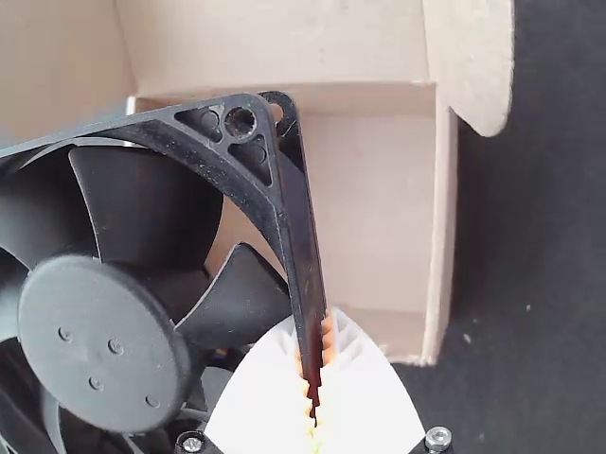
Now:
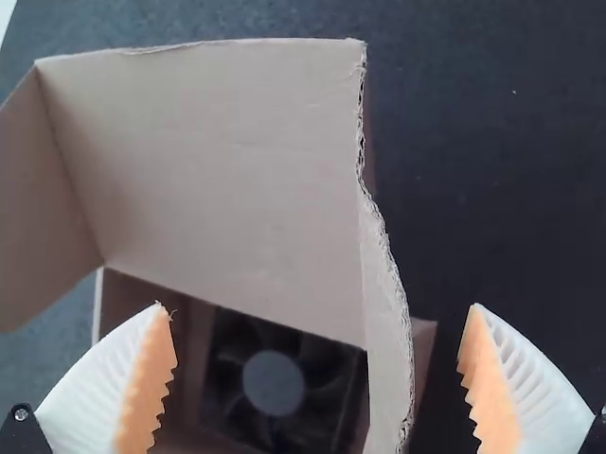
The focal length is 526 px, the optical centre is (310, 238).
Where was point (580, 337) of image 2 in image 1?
[589, 118]
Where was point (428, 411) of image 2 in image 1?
[470, 208]
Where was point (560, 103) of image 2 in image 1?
out of view
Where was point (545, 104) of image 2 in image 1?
out of view
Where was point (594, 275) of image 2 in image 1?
[585, 65]
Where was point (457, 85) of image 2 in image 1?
out of view
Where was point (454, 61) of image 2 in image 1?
out of view
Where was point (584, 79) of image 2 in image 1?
out of view
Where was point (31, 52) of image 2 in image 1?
out of view
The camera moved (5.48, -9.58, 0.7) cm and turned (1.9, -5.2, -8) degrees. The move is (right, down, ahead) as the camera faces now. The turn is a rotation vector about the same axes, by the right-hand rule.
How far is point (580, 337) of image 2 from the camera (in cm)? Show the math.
Same point in image 1: (589, 118)
Lens distortion: too large to triangulate
Depth ≈ 25.2 cm
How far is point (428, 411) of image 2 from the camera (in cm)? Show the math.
Same point in image 1: (470, 208)
Lens distortion: too large to triangulate
Depth ≈ 28.8 cm
